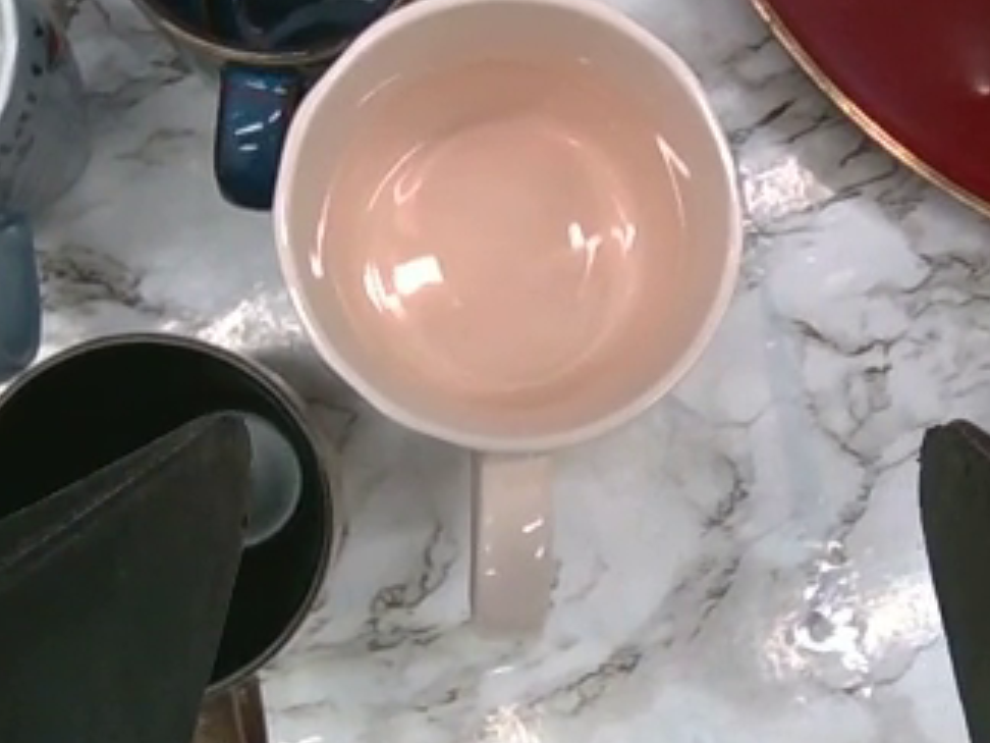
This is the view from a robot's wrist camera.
To be in the horizontal centre of the wrist-camera image, the small brown mug at <105, 395> would need to be nudged to the right.
direction to move the small brown mug at <105, 395> to reach the cream mug at <505, 209>, left or right: right
In camera directions, the white handle at <511, 585> must be moved to the cream mug at <505, 209> by 0.9 centimetres to the left, 7.8 centimetres up and 7.8 centimetres forward.
the on-screen vertical direction for getting the small brown mug at <105, 395> to the cream mug at <505, 209> is up
